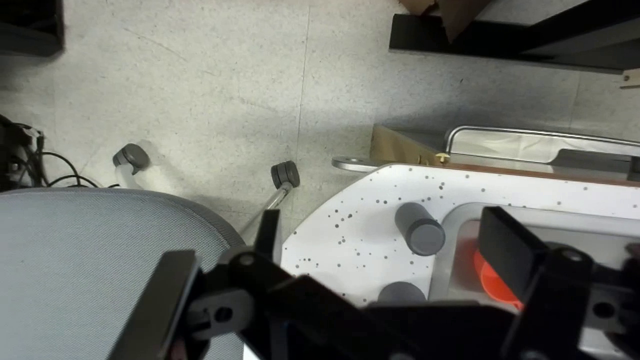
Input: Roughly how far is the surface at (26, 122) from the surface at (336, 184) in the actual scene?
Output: The distance separating the surface at (26, 122) and the surface at (336, 184) is roughly 789 mm.
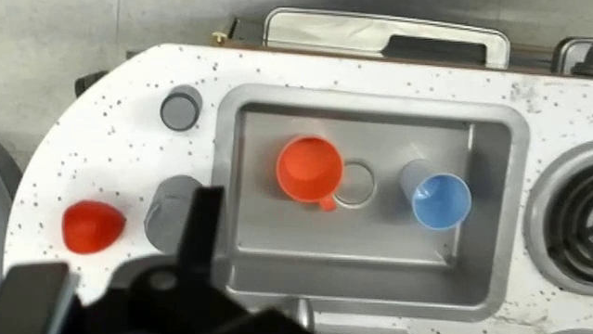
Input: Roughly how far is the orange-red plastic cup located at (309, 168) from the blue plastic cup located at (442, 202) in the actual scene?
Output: The distance separating the orange-red plastic cup located at (309, 168) and the blue plastic cup located at (442, 202) is roughly 112 mm.
